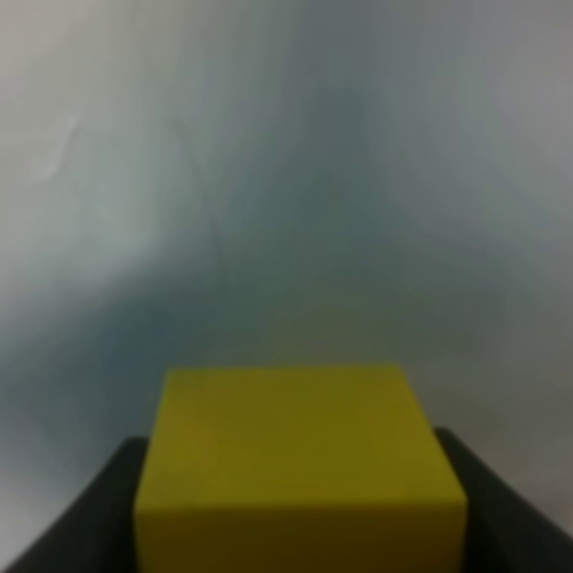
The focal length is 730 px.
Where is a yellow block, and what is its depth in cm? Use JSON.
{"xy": [283, 470], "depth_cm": 10.0}
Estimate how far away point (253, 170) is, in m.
0.14
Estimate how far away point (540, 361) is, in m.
0.15
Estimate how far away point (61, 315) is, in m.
0.14
